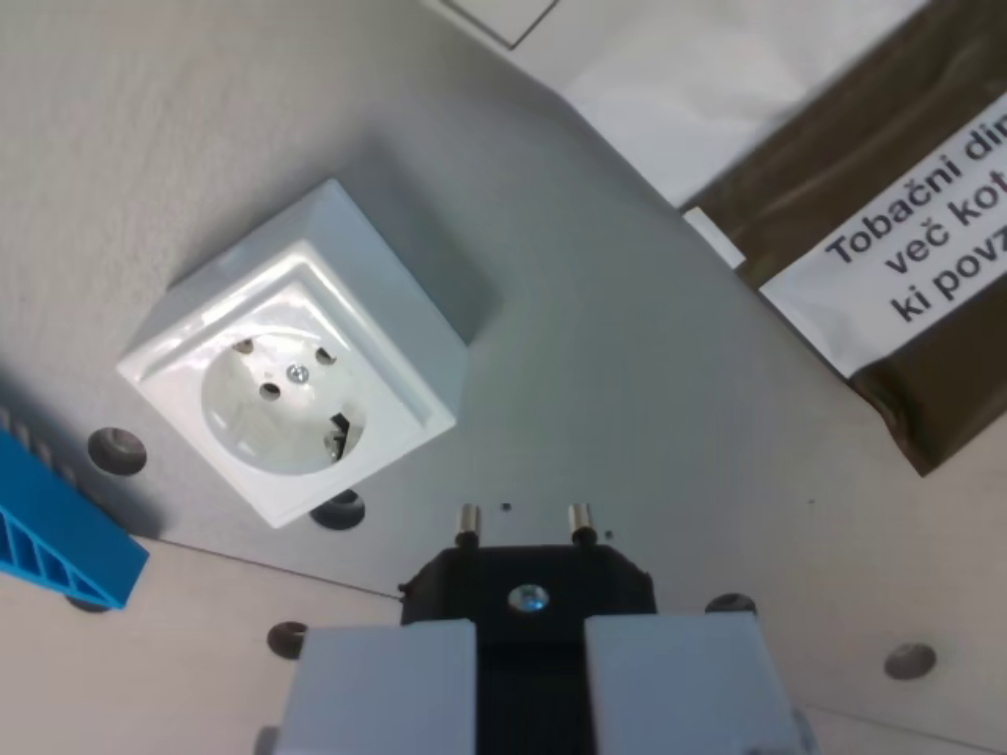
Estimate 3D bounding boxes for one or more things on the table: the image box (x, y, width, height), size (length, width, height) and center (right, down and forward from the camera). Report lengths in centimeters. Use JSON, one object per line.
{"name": "white power socket", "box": [118, 181, 348, 346], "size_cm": [6.1, 5.9, 5.1], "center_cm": [-5.2, -0.8, 25.6]}

